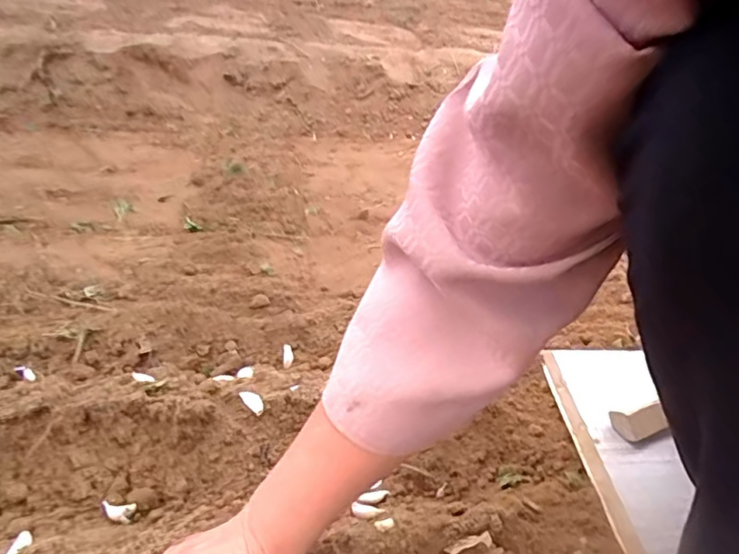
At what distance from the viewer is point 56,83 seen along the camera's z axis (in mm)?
1185

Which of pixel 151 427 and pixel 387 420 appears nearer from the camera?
pixel 387 420

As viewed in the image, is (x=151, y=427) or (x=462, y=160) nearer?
(x=462, y=160)

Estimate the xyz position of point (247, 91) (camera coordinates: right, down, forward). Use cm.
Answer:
(-27.4, -41.9, 130.5)

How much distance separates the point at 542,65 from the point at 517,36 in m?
0.02

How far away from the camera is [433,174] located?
279 millimetres

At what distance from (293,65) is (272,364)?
976 mm

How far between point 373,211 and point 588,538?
1.928ft

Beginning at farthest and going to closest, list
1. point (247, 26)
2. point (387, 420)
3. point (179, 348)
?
point (247, 26) → point (179, 348) → point (387, 420)

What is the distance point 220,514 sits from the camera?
43.6cm

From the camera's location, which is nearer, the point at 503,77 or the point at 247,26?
the point at 503,77

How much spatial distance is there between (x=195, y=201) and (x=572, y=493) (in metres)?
0.68

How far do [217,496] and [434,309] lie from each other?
0.28 m

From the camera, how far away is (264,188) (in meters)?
0.95

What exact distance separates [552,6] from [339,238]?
0.68 metres

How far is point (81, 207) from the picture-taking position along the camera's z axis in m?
0.86

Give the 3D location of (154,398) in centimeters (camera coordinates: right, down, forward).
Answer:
(-18.1, 10.3, 49.5)

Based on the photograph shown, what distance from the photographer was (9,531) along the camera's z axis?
0.42 m

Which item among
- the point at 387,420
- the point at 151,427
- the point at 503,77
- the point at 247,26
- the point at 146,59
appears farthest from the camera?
the point at 247,26

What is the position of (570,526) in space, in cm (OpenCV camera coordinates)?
(15.7, 19.5, 43.6)

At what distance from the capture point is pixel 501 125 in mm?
217

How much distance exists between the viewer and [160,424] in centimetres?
48.2

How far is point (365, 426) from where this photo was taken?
0.30 m
